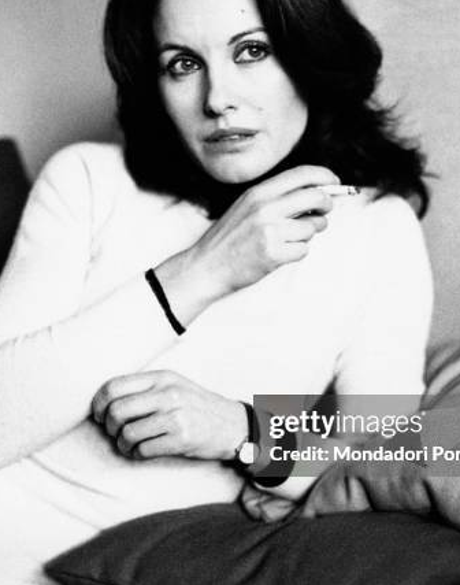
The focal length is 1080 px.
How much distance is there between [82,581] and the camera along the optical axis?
1015mm

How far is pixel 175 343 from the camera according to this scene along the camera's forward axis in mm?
1151

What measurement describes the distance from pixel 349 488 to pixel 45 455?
315 mm

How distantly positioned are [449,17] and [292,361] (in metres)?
0.50

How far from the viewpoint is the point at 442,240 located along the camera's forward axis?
54.8 inches

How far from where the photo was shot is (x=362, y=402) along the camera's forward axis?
1.20 metres

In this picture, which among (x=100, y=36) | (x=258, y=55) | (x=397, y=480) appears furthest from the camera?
(x=100, y=36)

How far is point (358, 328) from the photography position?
1234mm

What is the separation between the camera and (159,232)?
3.99 ft

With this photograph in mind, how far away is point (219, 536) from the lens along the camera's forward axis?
1.00 metres

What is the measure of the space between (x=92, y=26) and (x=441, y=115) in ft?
1.85

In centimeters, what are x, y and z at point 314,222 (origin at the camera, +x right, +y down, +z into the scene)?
(8, -7, 108)

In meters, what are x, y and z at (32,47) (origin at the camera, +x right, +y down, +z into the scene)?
(-0.31, -0.38, 1.69)

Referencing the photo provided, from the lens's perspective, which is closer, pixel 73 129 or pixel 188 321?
pixel 188 321

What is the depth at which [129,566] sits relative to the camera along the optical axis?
100 cm

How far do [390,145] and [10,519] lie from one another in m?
0.63

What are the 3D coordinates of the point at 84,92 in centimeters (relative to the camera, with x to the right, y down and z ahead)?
(-22, -30, 165)

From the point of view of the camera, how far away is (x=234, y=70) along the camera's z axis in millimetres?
1153

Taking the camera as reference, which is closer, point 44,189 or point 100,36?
point 44,189

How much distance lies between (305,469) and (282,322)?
0.17 meters

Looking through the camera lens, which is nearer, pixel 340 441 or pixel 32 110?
pixel 340 441

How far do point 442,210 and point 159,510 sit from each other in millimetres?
551

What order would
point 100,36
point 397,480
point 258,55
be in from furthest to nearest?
1. point 100,36
2. point 258,55
3. point 397,480
